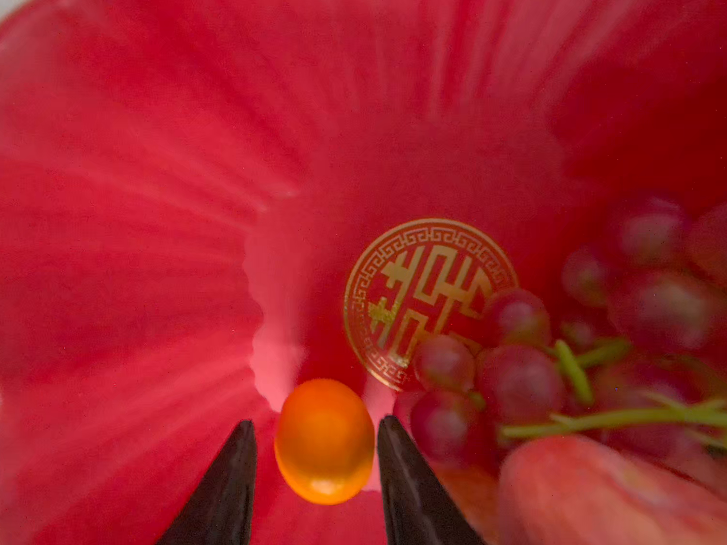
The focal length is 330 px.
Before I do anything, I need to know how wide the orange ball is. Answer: About 29 millimetres.
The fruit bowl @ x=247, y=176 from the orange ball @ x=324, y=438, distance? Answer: About 76 millimetres.
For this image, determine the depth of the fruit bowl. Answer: About 105 millimetres.
